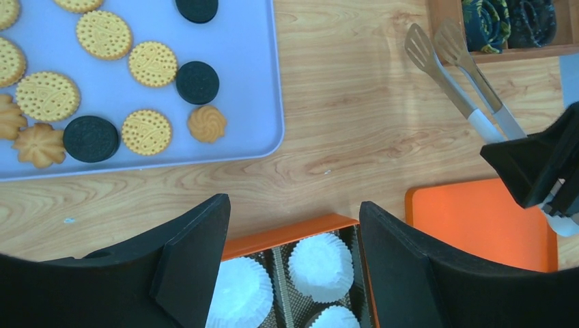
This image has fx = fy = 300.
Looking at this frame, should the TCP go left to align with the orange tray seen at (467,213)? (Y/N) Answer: N
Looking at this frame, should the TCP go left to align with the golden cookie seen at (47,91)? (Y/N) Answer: Y
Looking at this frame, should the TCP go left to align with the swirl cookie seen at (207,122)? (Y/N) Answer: Y
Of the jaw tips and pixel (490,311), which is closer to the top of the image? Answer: the jaw tips
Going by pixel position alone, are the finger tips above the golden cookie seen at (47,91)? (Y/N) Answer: N
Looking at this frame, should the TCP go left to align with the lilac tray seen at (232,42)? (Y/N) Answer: Y
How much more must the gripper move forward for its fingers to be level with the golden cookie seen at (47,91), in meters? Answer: 0.147 meters
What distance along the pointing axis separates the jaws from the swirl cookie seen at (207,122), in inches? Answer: 6.5 inches
